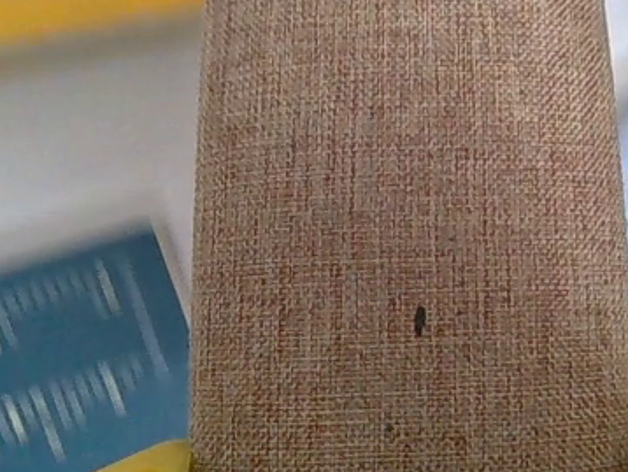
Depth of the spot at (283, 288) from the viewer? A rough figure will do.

Estimated at 3 inches.

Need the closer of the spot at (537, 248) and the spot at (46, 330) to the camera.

The spot at (537, 248) is in front.

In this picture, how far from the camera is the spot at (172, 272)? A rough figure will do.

Looks like 7 inches.

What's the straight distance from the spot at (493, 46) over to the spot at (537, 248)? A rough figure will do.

Just about 1 inch.

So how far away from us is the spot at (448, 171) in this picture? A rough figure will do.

3 inches from the camera.

